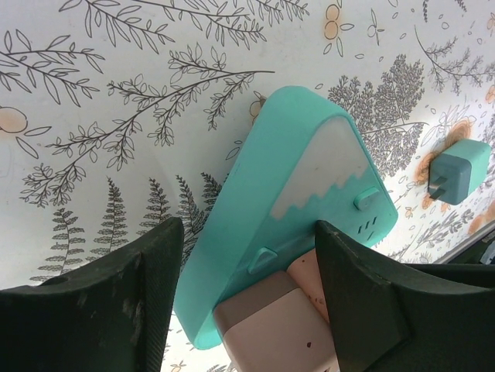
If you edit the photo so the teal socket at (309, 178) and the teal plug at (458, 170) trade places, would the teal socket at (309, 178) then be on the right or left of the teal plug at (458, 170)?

right

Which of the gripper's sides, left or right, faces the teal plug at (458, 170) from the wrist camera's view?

right

